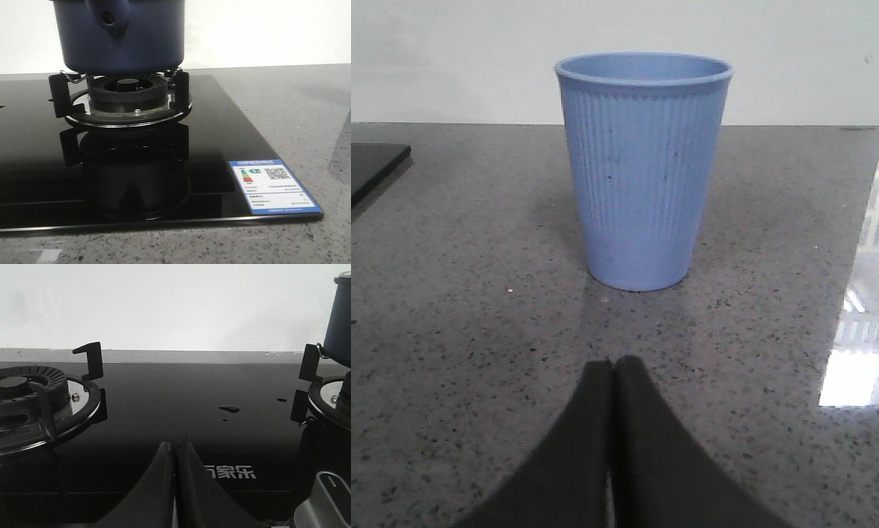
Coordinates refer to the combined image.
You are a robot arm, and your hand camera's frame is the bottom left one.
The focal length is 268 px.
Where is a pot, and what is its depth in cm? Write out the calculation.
Location: (340, 316)
Opposite edges: (336, 277), (336, 361)
Apparent size = 361 - 277 = 84 px
Physical size ≈ 9.0 cm
Depth = focal length * physical size / apparent size = 268 * 9.0 / 84 = 28.7 cm
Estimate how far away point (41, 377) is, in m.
0.32
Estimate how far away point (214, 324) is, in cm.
54.8
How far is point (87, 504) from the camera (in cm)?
19.7
